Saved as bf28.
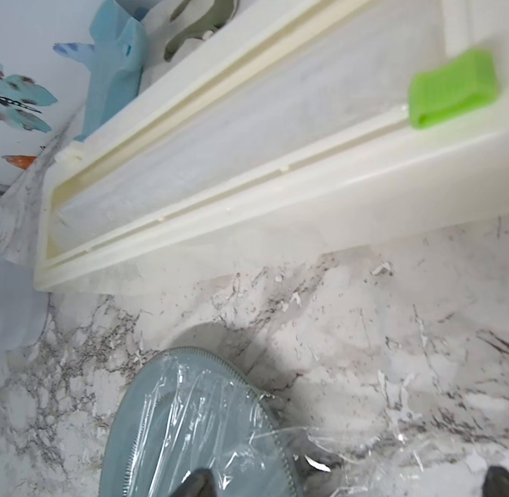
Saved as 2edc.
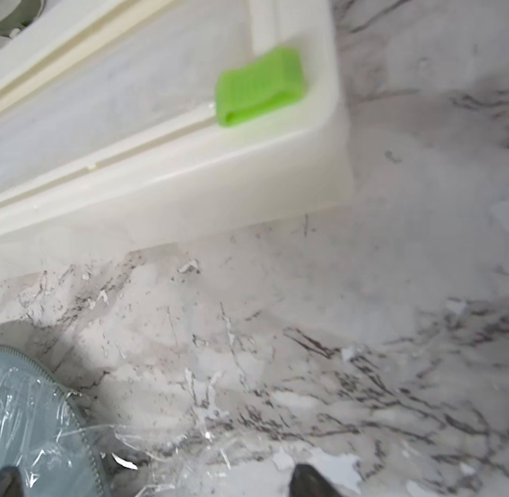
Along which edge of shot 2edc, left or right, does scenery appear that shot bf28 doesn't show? Right.
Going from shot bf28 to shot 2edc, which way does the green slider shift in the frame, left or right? Left.
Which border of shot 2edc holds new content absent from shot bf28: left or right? Right.
